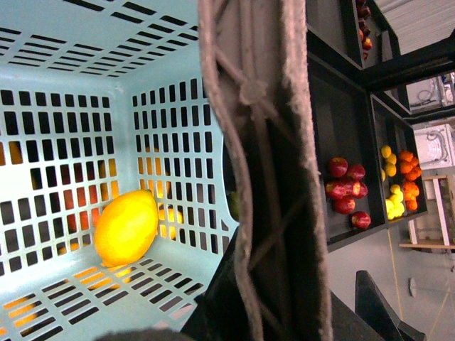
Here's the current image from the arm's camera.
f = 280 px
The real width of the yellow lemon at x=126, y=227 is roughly 7 centimeters.
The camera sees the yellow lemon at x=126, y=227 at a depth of 30 centimeters.
